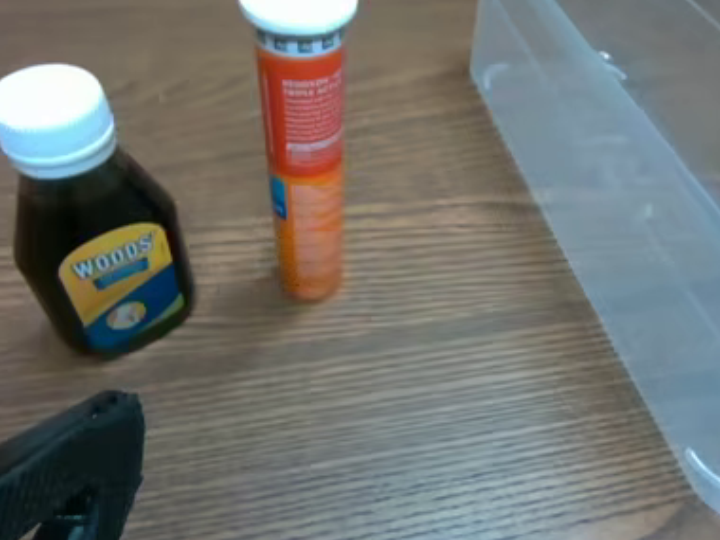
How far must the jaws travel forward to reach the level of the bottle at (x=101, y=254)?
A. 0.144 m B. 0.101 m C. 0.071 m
B. 0.101 m
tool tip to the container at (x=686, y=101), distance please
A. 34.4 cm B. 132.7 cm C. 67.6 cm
A. 34.4 cm
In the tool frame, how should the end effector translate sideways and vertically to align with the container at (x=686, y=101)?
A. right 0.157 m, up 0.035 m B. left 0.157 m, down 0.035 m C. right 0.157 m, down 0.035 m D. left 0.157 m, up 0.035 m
C. right 0.157 m, down 0.035 m
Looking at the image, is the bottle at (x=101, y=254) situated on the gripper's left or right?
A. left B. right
A. left
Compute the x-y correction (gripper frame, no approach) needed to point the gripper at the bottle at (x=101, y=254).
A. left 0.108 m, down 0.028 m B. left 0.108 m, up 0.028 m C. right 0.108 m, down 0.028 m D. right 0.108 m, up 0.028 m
A. left 0.108 m, down 0.028 m
